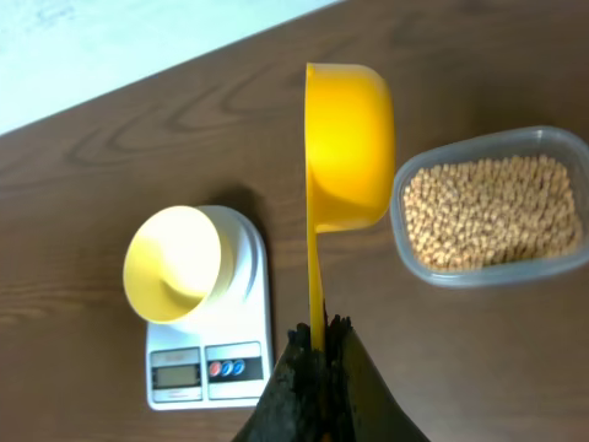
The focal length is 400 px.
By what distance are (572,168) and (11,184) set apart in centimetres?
80.2

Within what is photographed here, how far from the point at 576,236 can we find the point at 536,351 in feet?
0.344

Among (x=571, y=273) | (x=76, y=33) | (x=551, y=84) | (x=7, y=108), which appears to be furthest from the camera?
(x=7, y=108)

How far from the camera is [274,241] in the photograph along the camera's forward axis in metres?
0.463

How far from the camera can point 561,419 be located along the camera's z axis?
31.3cm

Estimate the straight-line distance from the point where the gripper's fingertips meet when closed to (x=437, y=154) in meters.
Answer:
0.288

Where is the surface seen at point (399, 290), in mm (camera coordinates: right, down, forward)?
(105, 69, 393)

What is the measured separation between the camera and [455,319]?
14.38 inches

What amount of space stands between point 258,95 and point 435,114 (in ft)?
0.770

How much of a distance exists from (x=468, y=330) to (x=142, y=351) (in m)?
0.372

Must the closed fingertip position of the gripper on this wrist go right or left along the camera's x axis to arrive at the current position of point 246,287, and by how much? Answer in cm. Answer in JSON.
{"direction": "left", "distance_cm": 5.4}

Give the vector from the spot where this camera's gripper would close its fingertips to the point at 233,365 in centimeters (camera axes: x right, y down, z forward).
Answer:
(-6.7, 11.6, 32.3)

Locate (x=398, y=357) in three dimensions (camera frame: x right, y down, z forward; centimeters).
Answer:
(9.9, 13.1, 37.6)

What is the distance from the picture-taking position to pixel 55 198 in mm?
636

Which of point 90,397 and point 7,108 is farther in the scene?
point 7,108

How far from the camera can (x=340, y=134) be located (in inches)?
4.16

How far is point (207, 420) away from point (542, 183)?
40.6 centimetres

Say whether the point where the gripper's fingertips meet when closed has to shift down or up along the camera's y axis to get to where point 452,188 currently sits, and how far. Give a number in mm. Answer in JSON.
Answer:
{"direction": "up", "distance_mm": 63}

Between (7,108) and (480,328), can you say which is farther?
(7,108)

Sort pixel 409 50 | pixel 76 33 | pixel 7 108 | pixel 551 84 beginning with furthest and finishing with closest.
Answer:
pixel 7 108 → pixel 76 33 → pixel 409 50 → pixel 551 84

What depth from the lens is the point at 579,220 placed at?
0.312 metres

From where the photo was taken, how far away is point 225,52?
1.920ft

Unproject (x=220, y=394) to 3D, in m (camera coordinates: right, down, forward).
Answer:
(-0.077, 0.181, 0.418)

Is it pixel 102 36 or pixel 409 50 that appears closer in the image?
pixel 409 50

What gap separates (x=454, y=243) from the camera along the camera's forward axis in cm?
32.5

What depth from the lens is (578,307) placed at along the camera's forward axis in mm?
330

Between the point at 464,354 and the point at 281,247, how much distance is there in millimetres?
217
